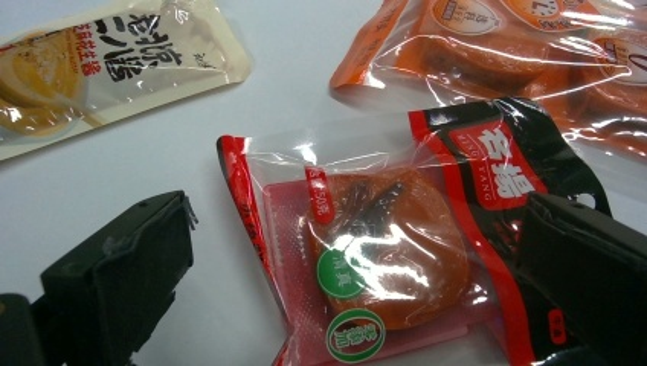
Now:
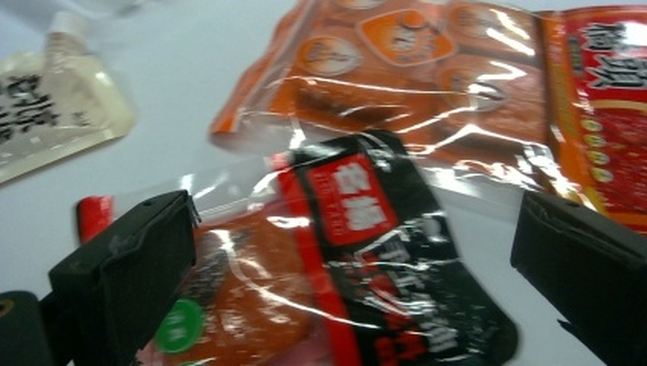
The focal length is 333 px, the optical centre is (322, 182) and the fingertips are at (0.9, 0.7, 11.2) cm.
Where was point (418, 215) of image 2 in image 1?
[570, 190]
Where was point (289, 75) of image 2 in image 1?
[422, 32]
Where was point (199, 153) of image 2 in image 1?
[321, 104]
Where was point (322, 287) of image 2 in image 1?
[479, 251]
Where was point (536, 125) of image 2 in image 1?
out of view
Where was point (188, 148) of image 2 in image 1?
[309, 99]
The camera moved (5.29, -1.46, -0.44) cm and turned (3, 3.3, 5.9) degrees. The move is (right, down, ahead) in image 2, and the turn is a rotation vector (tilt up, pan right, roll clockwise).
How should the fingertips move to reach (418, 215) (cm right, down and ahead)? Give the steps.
In image 1: (570, 190)
Lens distortion: small
With the camera's turn undone = (570, 190) rotated by (-3, -3.3, -5.9) degrees = (542, 183)
Parallax in x = 542 - 418 = 124 px
Pixels from centre = 542 - 322 = 220 px
Depth = (focal length * move right - pixels from centre * move ahead) / parallax = (333 * 5.29 - 220 * (-0.44)) / 124 = (1761.57 - (-96.8)) / 124 = 1858.37 / 124 = 15.0 cm
Right of the camera = (x - centre x) * depth / focal length = (418 - 322) * 15.0 / 333 = 4.3 cm
Down from the camera = (y - centre y) * depth / focal length = (215 - 182) * 15.0 / 333 = 1.5 cm
From the fingertips = (right, down, depth) - fingertips = (4.3, 1.5, 15.0) - (0.9, 0.7, 11.2) = (3.4, 0.8, 3.8) cm
Is that point where the fingertips would close? no
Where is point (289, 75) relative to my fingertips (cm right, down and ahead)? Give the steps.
In image 1: (422, 32)
Lens distortion: small
With the camera's turn undone = (422, 32) rotated by (-3, -3.3, -5.9) degrees = (385, 46)
Parallax in x = 385 - 289 = 96 px
Pixels from centre = 385 - 322 = 63 px
Depth = (focal length * move right - pixels from centre * move ahead) / parallax = (333 * 5.29 - 63 * (-0.44)) / 96 = (1761.57 - (-27.72)) / 96 = 1789.29 / 96 = 18.6 cm
Right of the camera = (x - centre x) * depth / focal length = (289 - 322) * 18.6 / 333 = -1.8 cm
Down from the camera = (y - centre y) * depth / focal length = (75 - 182) * 18.6 / 333 = -6.0 cm
From the fingertips = (right, down, depth) - fingertips = (-1.8, -6.0, 18.6) - (0.9, 0.7, 11.2) = (-2.7, -6.7, 7.4) cm
Is that point where the fingertips would close? no
